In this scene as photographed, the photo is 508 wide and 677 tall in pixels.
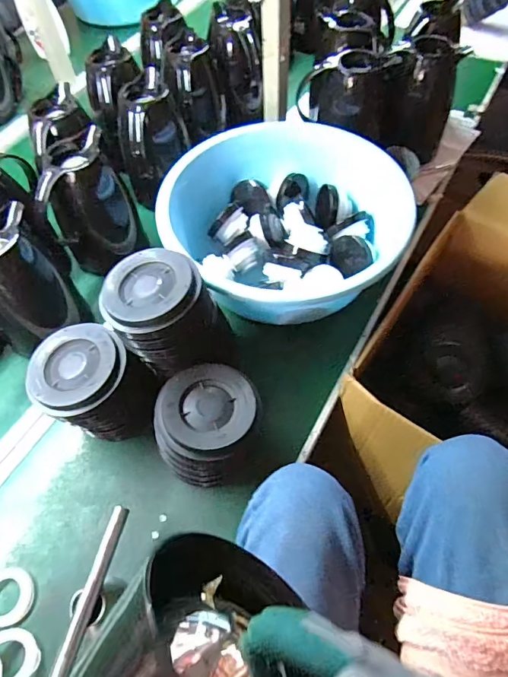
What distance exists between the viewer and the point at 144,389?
61.5 cm

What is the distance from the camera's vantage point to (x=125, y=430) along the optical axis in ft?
2.002

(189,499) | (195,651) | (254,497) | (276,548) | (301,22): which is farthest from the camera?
(301,22)

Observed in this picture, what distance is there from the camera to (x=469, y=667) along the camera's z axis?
0.379m

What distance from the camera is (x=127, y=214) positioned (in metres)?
0.734

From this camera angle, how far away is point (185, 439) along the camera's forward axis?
0.502 metres

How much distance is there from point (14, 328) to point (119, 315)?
0.223 meters

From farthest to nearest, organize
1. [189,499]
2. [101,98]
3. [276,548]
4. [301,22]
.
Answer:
[301,22] → [101,98] → [189,499] → [276,548]

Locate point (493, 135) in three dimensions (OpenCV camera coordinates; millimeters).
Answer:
(762, -646, 1419)

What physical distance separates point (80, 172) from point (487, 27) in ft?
3.850

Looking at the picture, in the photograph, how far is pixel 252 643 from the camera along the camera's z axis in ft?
0.786

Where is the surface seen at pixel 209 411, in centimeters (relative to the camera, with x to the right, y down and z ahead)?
(-5.2, 8.5, 52.6)

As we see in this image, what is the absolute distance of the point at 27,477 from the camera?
1.938ft

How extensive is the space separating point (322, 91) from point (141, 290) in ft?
1.782

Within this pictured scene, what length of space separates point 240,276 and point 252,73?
450 millimetres

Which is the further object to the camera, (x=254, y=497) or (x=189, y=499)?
(x=189, y=499)

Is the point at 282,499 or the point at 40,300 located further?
the point at 40,300

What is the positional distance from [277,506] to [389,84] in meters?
0.747

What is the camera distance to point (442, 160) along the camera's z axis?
0.898 m

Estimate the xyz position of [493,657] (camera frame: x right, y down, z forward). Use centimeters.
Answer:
(19.8, 26.3, 36.8)

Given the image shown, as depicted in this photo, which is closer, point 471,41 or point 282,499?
point 282,499

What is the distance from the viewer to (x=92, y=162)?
65.6 cm

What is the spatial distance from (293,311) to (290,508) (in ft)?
0.944
